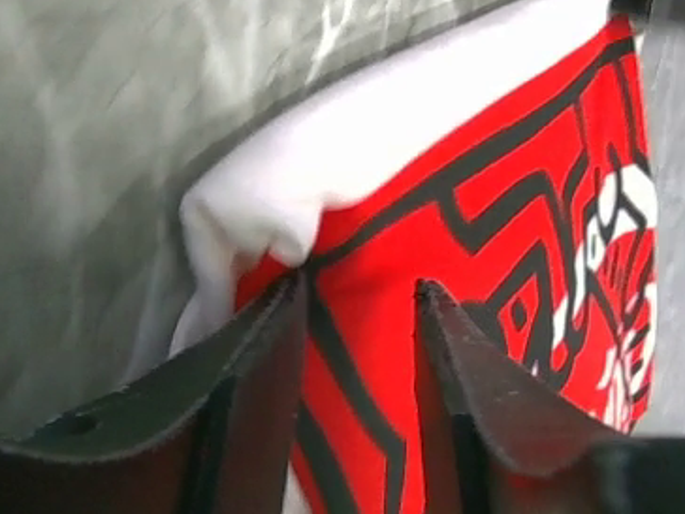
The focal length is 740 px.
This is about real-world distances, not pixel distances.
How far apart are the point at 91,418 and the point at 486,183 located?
0.145 metres

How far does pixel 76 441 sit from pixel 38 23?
0.068 m

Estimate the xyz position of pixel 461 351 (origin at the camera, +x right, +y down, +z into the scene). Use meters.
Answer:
(0.017, 0.013, 0.102)

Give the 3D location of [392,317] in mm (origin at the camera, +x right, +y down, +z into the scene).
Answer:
(12, 14, 174)

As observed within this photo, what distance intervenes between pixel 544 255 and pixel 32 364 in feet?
0.531

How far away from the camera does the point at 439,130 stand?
0.183 meters

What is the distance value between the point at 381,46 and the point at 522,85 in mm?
59

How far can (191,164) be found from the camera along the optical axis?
137mm

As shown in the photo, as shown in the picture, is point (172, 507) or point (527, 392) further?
point (527, 392)

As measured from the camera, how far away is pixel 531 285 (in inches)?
8.95

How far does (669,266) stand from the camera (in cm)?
45.7

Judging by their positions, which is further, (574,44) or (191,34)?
(574,44)

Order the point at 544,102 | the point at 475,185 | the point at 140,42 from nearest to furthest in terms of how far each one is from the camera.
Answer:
1. the point at 140,42
2. the point at 475,185
3. the point at 544,102

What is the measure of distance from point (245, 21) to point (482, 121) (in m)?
0.082

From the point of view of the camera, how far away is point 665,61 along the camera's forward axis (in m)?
0.377

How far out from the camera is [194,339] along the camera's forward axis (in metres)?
0.142

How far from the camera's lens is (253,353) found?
10.2 centimetres

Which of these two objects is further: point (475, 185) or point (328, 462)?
point (475, 185)

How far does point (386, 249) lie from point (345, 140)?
3.0 cm

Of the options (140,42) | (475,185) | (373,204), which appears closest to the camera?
(140,42)

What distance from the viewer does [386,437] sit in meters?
0.173

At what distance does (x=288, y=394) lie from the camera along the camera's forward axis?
0.125 meters

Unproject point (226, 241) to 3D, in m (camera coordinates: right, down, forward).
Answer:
(-0.022, -0.003, 0.140)
